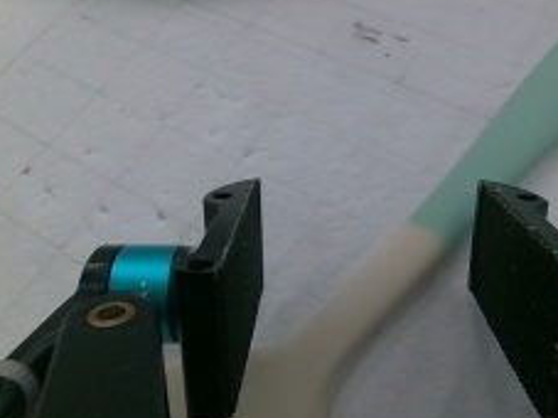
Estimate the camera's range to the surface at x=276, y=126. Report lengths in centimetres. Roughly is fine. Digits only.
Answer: 13
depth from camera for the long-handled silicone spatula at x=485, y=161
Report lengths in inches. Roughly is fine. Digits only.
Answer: 4
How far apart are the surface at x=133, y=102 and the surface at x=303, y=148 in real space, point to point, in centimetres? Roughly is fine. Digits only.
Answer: 5
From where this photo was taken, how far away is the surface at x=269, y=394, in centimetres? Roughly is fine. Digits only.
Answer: 10
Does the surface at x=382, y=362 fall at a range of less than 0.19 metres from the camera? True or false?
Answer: True.
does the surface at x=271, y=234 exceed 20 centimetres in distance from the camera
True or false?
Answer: False.
